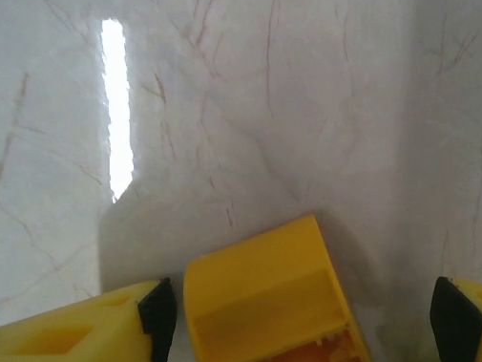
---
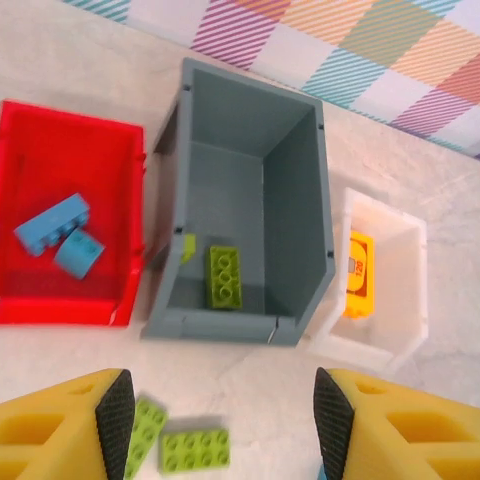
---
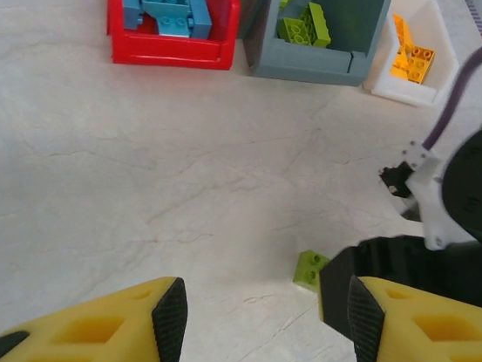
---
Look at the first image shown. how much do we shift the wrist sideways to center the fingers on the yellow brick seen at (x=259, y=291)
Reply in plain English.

It's 0.4 in to the left.

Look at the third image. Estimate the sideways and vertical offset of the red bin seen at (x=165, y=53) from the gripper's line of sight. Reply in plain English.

Go 3.8 in to the left and 1.0 in up.

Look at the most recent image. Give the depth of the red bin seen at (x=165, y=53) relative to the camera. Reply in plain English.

About 13.2 in from the camera.

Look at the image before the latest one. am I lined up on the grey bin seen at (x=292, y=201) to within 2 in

no

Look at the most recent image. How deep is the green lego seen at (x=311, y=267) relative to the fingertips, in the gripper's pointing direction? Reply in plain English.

Approximately 7.3 in.

